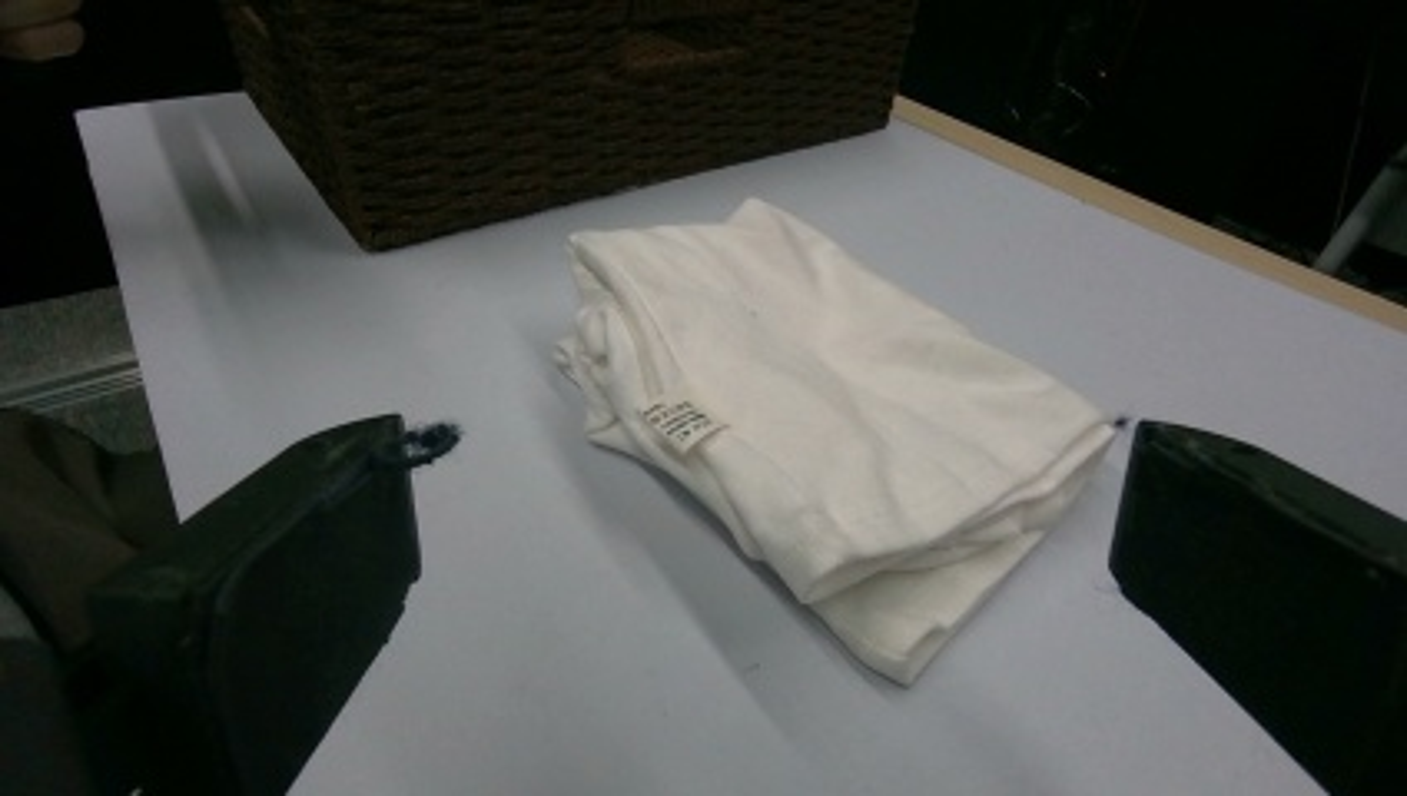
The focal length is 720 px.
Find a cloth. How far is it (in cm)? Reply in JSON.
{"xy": [831, 399], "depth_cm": 23.1}
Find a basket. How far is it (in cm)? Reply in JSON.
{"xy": [565, 101], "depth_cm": 36.5}
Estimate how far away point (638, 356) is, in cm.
23.8
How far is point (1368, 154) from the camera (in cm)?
139.6
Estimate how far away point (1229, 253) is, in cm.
42.6
